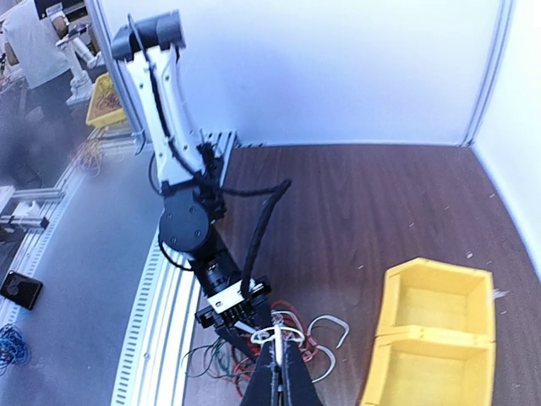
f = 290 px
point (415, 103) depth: 0.692 meters.
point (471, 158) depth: 0.668 meters.
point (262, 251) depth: 0.536 meters.
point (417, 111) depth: 0.708 meters.
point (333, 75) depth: 0.656 meters.
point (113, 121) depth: 0.890 meters.
